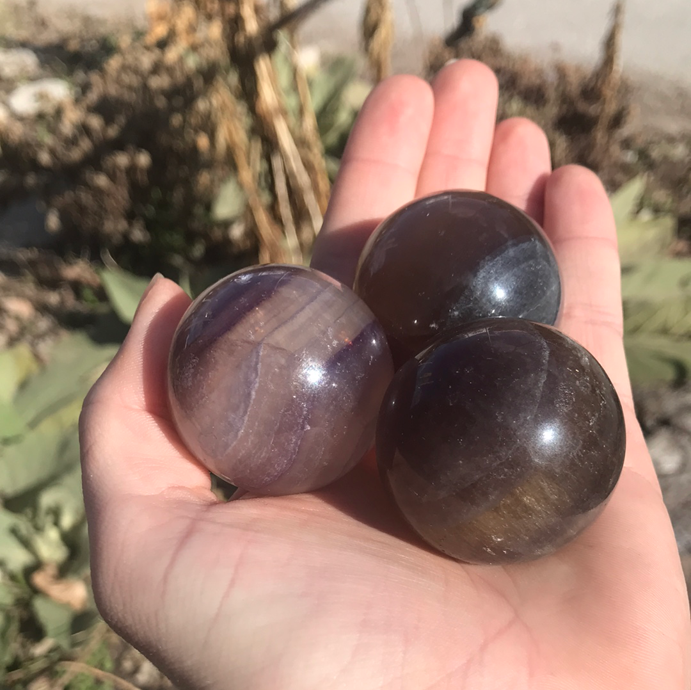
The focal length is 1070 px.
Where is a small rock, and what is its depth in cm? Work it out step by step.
Position in the image: (39, 96)
Endpoints: (9, 105), (70, 87)
Apparent size = √((70 - 9)² + (105 - 87)²) = 64 px
Physical size ≈ 6.5 cm
Distance = focal length × physical size / apparent size = 1070 × 6.5 / 64 = 108.7 cm
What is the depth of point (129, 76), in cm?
95.9
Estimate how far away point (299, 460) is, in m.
0.556
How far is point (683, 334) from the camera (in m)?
0.805
